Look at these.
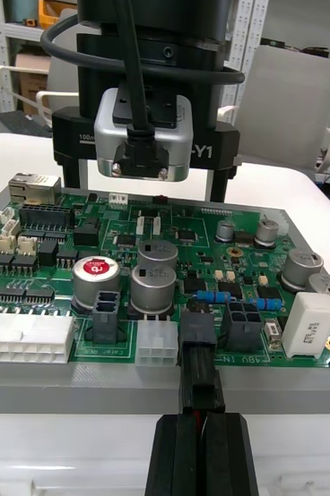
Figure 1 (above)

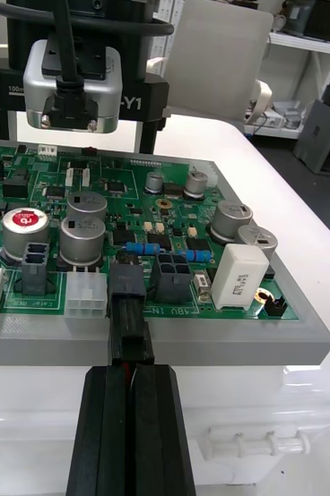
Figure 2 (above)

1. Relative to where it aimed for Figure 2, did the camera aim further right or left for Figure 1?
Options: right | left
left
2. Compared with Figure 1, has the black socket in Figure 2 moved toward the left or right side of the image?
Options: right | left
left
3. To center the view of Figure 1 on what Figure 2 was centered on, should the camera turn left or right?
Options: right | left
right
